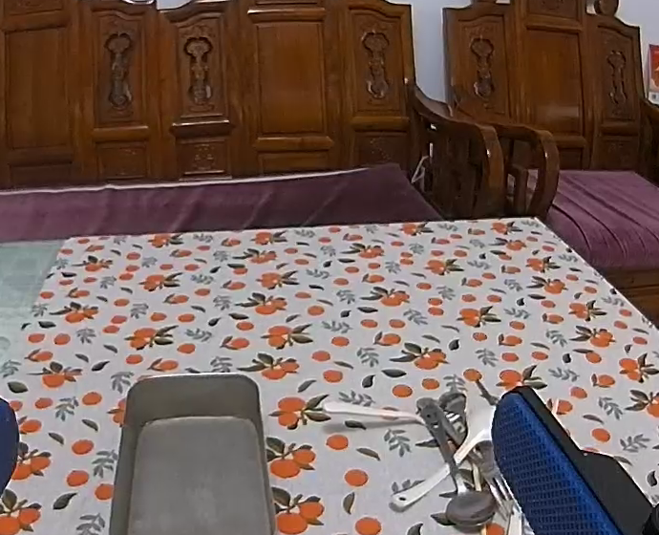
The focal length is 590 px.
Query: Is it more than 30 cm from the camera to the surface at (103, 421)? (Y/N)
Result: Y
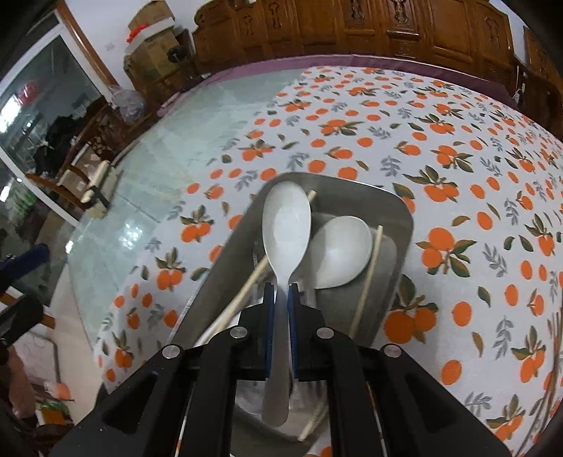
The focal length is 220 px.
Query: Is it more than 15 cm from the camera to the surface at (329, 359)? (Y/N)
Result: N
